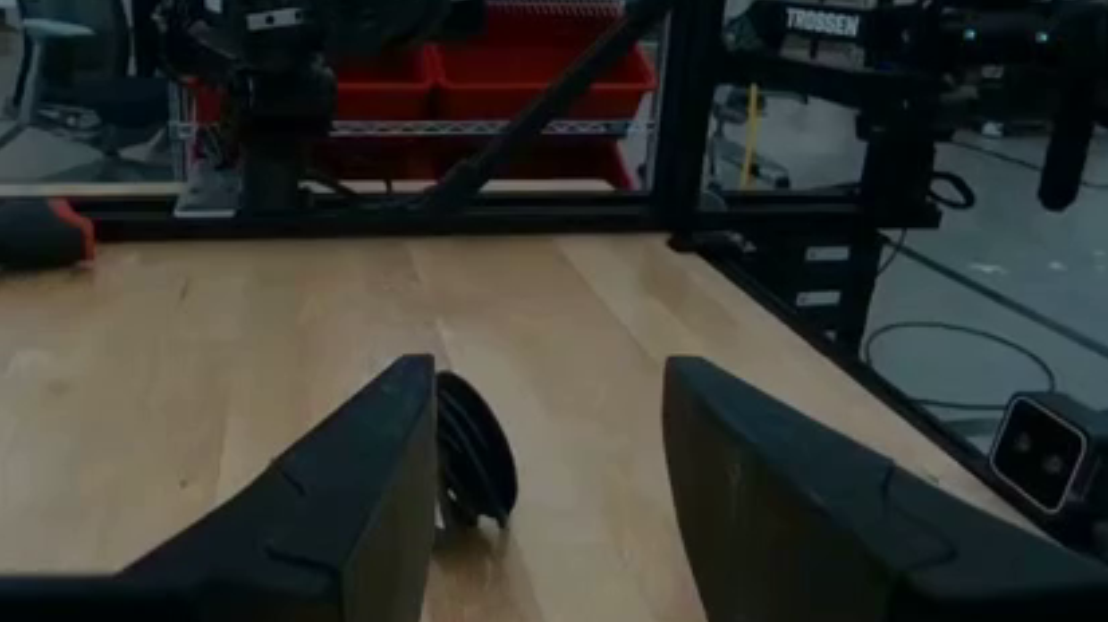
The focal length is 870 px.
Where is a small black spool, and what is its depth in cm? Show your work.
Pixel: (476, 457)
Endpoints: (474, 391), (480, 517)
Span in the image = √((480 - 474)² + (517 - 391)²) = 126 px
Actual span ≈ 5.3 cm
Depth = focal length × actual span / span in the image = 870 × 5.3 / 126 = 36.6 cm
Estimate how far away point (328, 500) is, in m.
0.069
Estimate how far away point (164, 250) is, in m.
0.699
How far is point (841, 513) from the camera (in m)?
0.066
